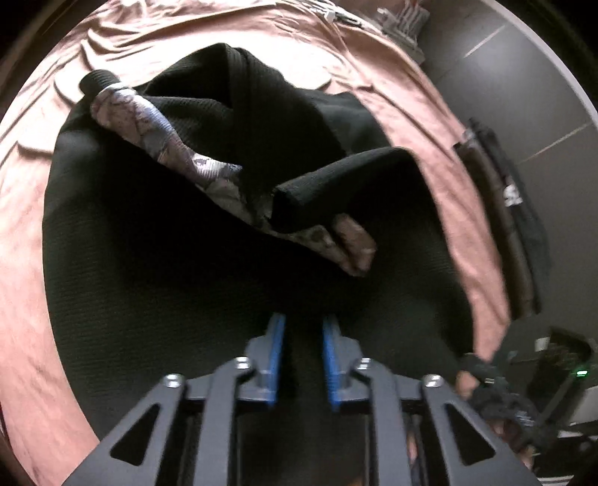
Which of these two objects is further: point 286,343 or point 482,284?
point 482,284

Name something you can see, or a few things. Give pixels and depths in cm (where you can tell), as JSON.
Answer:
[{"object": "pink-brown blanket", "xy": [33, 232]}, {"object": "black knit garment", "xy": [149, 261], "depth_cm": 9.3}, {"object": "black cuff", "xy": [318, 186]}]

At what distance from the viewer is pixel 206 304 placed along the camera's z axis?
98mm

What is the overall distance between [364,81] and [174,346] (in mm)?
359

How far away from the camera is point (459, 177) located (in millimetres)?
259

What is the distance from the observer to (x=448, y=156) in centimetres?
26.4

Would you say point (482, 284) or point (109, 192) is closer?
point (109, 192)

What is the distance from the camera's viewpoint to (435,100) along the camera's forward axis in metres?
0.341

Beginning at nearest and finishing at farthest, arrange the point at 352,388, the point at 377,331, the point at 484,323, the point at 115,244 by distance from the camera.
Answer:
the point at 352,388 < the point at 115,244 < the point at 377,331 < the point at 484,323

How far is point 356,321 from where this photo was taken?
0.393 feet

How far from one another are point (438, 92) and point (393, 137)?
404mm

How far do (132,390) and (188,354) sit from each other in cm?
3.7

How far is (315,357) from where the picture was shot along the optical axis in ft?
0.358

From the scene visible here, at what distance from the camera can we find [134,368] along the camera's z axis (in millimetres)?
75

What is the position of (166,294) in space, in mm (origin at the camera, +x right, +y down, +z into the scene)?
(-63, 17, 92)

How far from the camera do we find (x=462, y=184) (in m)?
0.255

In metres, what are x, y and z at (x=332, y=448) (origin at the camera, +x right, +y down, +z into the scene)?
(0.017, 0.103, 0.090)

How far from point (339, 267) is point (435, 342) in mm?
85
